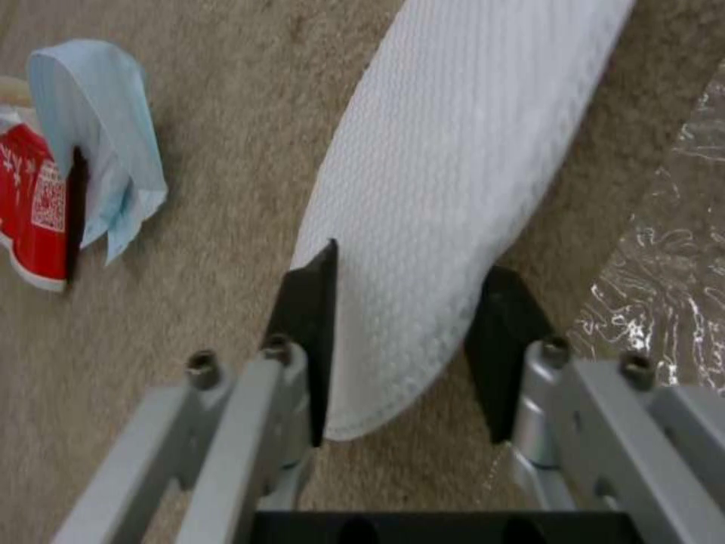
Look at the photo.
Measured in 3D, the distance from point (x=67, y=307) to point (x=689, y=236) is 33.5 cm.
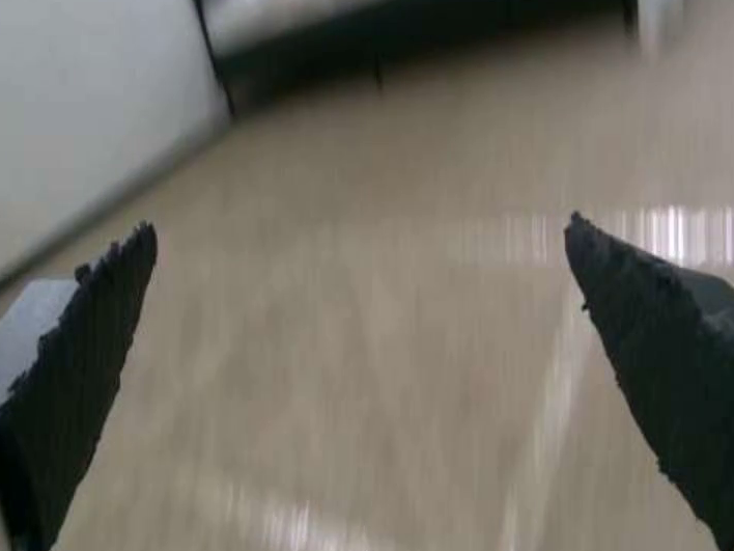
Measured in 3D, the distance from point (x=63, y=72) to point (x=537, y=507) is 211.2 cm.
